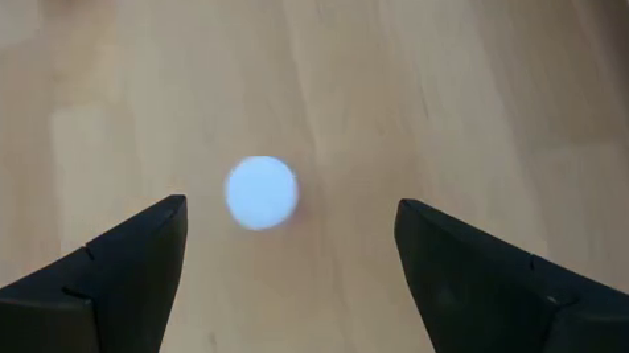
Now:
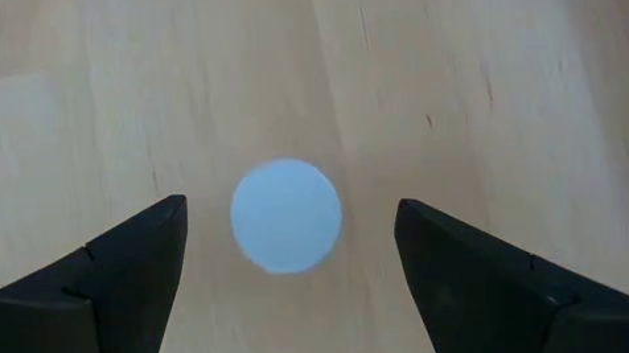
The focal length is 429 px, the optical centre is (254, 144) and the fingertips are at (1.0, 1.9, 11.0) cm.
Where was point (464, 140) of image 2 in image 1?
[408, 144]
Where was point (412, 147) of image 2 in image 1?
[369, 151]
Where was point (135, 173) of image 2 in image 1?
[159, 178]
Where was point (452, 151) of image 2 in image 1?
[399, 152]
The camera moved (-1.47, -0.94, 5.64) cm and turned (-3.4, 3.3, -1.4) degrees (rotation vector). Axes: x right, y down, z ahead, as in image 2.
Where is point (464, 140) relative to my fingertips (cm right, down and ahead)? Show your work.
Same point in image 1: (408, 144)
Lens distortion: small
Corrected for the turn = (408, 144) rotated by (3.4, -3.3, 1.4) degrees = (381, 122)
Disparity in x = 381 - 464 = -83 px
Pixels from centre = 381 - 254 = 127 px
Depth = (focal length * move right - pixels from centre * move ahead) / disparity = (429 * (-1.47) - 127 * 5.64) / (-83) = (-630.63 - 716.28) / (-83) = -1346.91 / (-83) = 16.2 cm
Right of the camera = (x - centre x) * depth / focal length = (464 - 254) * 16.2 / 429 = 7.9 cm
Down from the camera = (y - centre y) * depth / focal length = (140 - 144) * 16.2 / 429 = -0.2 cm
From the fingertips = (right, down, depth) - fingertips = (7.9, -0.2, 16.2) - (1.0, 1.9, 11.0) = (6.9, -2.1, 5.2) cm
Between the fingers? no
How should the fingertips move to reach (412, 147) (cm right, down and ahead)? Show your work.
Same point in image 1: (369, 151)
Lens distortion: small
Corrected for the turn = (369, 151) rotated by (3.4, -3.3, 1.4) degrees = (343, 128)
Disparity in x = 343 - 412 = -69 px
Pixels from centre = 343 - 254 = 89 px
Depth = (focal length * move right - pixels from centre * move ahead) / disparity = (429 * (-1.47) - 89 * 5.64) / (-69) = (-630.63 - 501.96) / (-69) = -1132.59 / (-69) = 16.4 cm
Right of the camera = (x - centre x) * depth / focal length = (412 - 254) * 16.4 / 429 = 6.0 cm
Down from the camera = (y - centre y) * depth / focal length = (147 - 144) * 16.4 / 429 = 0.1 cm
From the fingertips = (right, down, depth) - fingertips = (6.0, 0.1, 16.4) - (1.0, 1.9, 11.0) = (5.0, -1.8, 5.4) cm
Between the fingers? no
